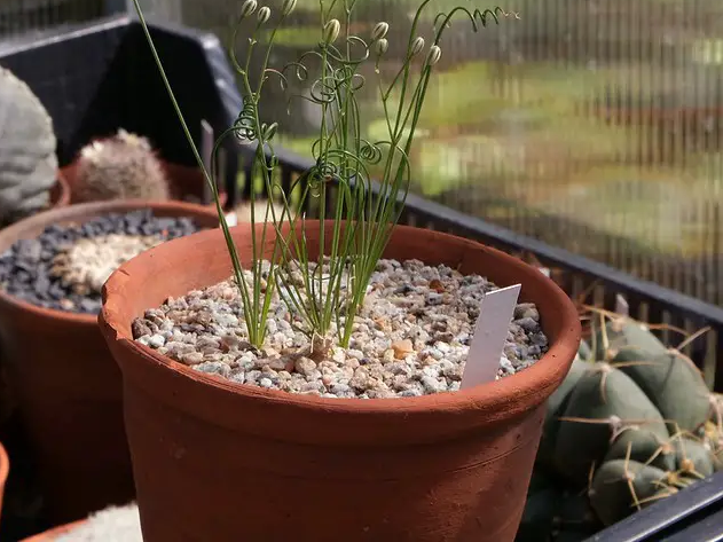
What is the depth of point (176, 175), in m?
1.009
